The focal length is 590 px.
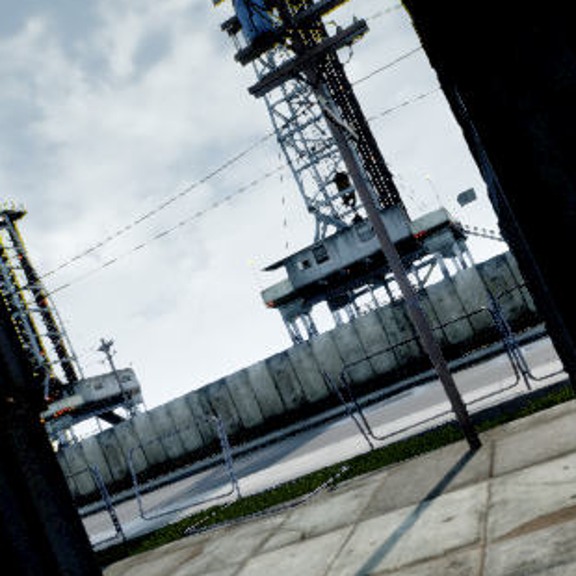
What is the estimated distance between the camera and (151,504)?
2306 cm

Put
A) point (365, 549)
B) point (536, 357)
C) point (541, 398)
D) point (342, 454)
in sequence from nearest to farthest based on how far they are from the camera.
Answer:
point (365, 549), point (541, 398), point (342, 454), point (536, 357)

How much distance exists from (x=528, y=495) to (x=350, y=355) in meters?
20.9

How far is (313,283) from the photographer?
32.0 m

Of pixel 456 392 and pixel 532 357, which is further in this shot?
pixel 532 357

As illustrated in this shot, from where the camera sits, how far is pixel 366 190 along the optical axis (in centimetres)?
1032

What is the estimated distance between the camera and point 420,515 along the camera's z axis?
25.1 feet

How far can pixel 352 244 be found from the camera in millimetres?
31151

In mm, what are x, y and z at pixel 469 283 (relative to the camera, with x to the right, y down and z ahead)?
(7963, -180, 25641)

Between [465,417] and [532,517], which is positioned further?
[465,417]

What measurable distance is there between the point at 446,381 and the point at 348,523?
2.86 meters

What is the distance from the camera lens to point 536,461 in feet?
25.4

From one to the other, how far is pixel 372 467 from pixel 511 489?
15.6ft

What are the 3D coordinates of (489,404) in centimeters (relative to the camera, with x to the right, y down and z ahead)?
(449, 259, 1286)

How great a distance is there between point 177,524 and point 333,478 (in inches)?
195

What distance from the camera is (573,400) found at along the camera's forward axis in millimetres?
10045

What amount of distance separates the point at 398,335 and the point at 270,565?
1927 cm

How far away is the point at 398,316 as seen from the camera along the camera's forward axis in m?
26.8

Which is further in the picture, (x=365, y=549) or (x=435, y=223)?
(x=435, y=223)

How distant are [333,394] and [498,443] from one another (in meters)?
18.8

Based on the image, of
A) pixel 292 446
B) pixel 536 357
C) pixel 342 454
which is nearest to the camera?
pixel 342 454

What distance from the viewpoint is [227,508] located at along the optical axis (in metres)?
13.7

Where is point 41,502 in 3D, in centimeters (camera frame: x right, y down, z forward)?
(-141, 124, 347)
